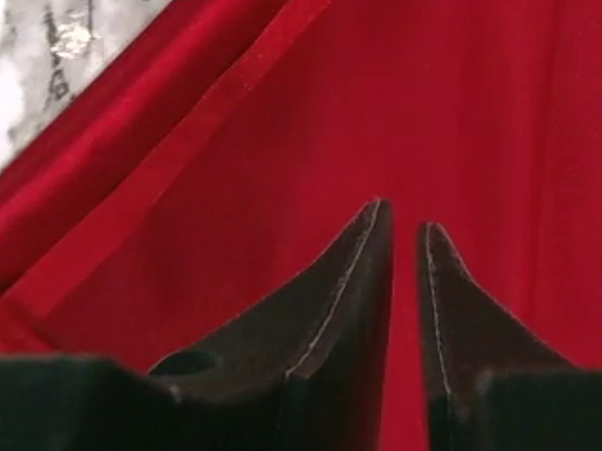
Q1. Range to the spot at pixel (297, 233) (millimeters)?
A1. It's roughly 202 mm from the lens.

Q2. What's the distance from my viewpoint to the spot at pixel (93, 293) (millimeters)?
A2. The spot at pixel (93, 293) sits about 197 mm away.

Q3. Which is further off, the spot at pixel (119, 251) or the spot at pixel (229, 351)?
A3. The spot at pixel (119, 251) is the more distant one.

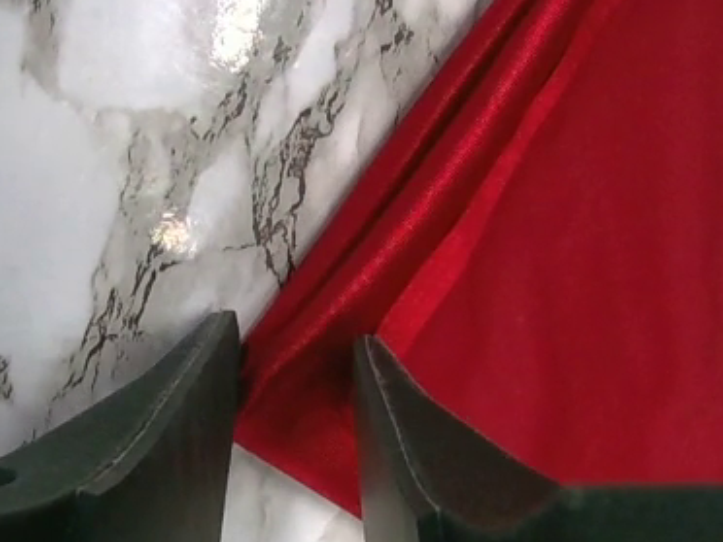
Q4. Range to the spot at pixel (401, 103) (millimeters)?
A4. It's roughly 164 mm from the lens.

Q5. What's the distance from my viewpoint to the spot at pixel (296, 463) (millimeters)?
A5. The spot at pixel (296, 463) sits about 165 mm away.

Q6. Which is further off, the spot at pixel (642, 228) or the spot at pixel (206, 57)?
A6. The spot at pixel (642, 228) is the more distant one.

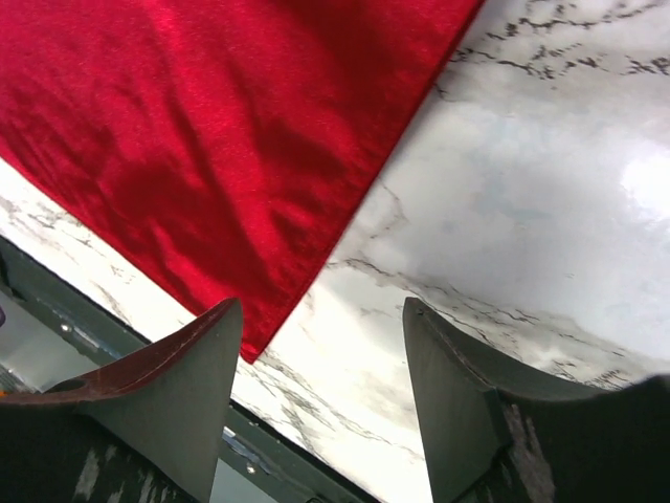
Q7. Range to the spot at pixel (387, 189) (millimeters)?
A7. It's roughly 138 mm from the lens.

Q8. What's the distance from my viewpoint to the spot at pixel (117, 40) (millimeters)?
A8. The spot at pixel (117, 40) sits about 157 mm away.

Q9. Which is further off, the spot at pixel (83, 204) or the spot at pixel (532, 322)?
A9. The spot at pixel (83, 204) is the more distant one.

